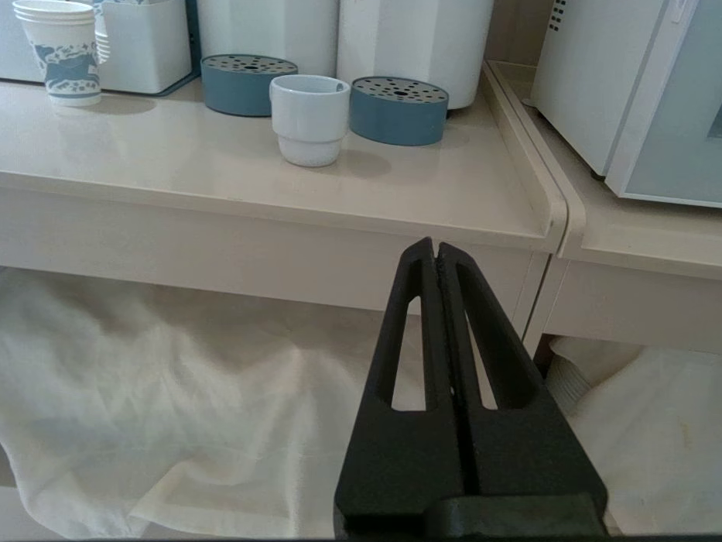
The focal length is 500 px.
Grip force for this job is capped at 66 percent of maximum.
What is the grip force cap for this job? 66 percent of maximum
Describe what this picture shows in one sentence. A black gripper points toward a beige counter holding a white cup, a stack of patterned paper cups, two blue round trays with holes and white containers, with pale cloth hanging below.
What depth would a depth sensor at the camera report for the paper cup located at x=65, y=50? Use a full sentence. The distance between the lens and the paper cup located at x=65, y=50 is 22.2 inches.
Which is the closer of the two, the point at x=641, y=53 or the point at x=164, y=290? Use a full sentence. Checking the point at x=641, y=53 against the point at x=164, y=290, the one with less depth is the point at x=641, y=53.
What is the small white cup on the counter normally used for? It is normally used for holding a drink.
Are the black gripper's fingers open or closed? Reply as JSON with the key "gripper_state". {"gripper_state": "closed"}
Quick one: the point at x=21, y=475 or the counter located at x=129, y=160, which is farther out from the camera? Use a full sentence. From the camera's viewpoint, the farther of the counter located at x=129, y=160 and the point at x=21, y=475 is the point at x=21, y=475.
Camera distance of the point at x=507, y=284? Use a full sentence. The camera sees the point at x=507, y=284 at a depth of 18.0 inches.
